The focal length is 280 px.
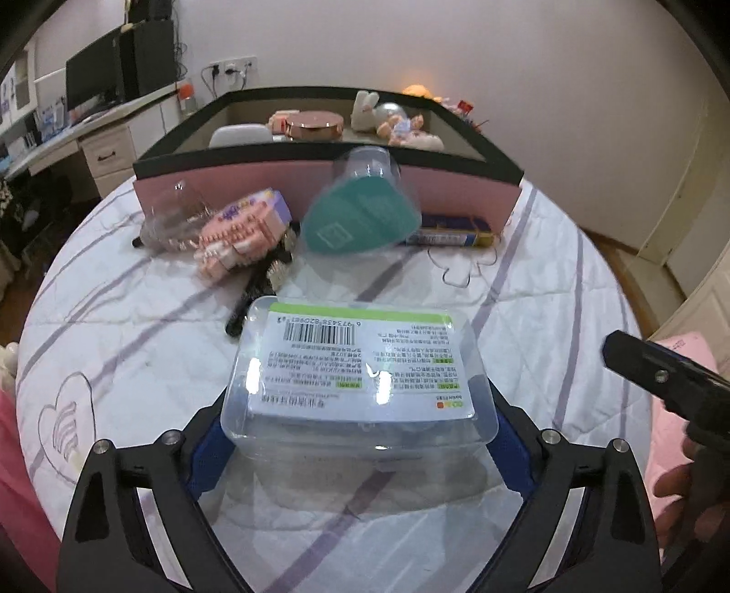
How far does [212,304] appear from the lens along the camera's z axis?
133mm

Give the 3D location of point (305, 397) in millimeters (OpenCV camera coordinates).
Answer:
(-15, 28, 77)

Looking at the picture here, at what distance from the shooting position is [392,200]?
0.132 meters

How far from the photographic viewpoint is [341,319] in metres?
0.096

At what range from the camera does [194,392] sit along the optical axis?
10.2 centimetres

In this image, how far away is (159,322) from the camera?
0.120 m

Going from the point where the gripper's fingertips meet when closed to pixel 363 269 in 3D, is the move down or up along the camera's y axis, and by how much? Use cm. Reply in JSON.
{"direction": "up", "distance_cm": 5.2}

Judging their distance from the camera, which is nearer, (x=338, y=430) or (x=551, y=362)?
(x=338, y=430)

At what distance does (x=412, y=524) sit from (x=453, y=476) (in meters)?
0.026

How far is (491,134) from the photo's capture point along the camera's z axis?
3.915 feet

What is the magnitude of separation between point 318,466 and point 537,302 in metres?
0.160

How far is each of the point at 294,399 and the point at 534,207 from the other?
0.292 m

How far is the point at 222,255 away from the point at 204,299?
0.028 metres

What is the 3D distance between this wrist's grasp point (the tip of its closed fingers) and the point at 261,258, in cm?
7.6

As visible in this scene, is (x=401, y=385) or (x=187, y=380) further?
(x=187, y=380)

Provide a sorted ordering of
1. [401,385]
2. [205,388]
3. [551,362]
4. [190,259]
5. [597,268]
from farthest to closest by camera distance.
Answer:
[597,268], [190,259], [551,362], [205,388], [401,385]

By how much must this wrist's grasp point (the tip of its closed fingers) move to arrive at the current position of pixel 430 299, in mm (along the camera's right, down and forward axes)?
(40, -35, 21)

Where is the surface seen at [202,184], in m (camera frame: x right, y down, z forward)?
(-0.098, -0.073, 0.147)

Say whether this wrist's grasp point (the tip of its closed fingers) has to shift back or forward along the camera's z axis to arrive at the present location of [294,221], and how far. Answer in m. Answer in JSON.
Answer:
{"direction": "forward", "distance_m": 0.049}

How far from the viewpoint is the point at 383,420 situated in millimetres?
75

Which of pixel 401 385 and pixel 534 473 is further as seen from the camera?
pixel 401 385

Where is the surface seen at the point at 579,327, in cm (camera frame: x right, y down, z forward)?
(15.0, 1.9, 14.7)

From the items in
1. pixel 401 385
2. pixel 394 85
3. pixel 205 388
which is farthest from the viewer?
pixel 394 85

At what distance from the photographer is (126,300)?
125mm

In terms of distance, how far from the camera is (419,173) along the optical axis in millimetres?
161

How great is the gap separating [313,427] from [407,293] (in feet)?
0.320

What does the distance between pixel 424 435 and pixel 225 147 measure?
0.567 feet
